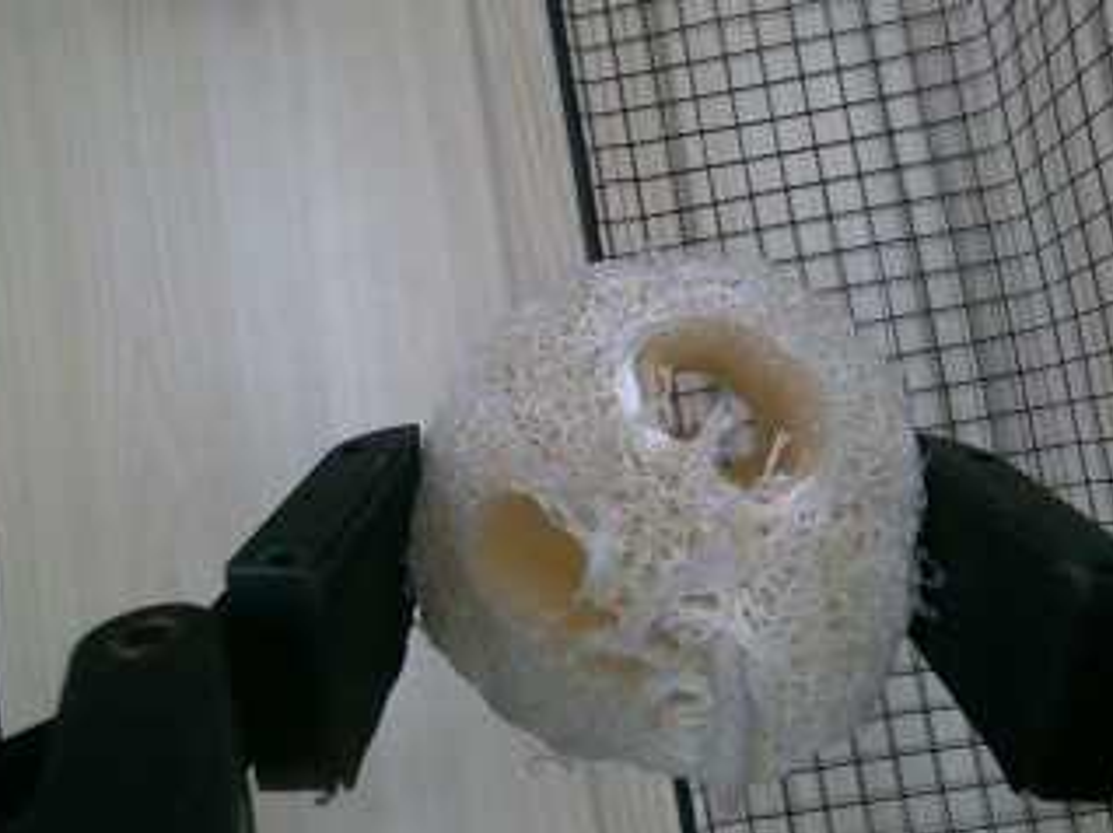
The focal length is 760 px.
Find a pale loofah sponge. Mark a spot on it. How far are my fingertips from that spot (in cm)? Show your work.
Where the fingertips would meet: at (639, 463), depth ≈ 11.2 cm
Pale loofah sponge: at (666, 593), depth ≈ 7.8 cm
Ahead = object depth − fingertip depth = 7.8 − 11.2 = -3.4 cm
Right of the fingertips ≈ 0.0 cm
Down from the fingertips ≈ 1.1 cm
Total distance = √(ahead² + right² + down²) = √((-3.4)² + 0.0² + 1.1²) = 3.6 cm
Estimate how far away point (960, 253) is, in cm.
26.1
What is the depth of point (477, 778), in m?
0.261
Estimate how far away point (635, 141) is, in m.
0.273
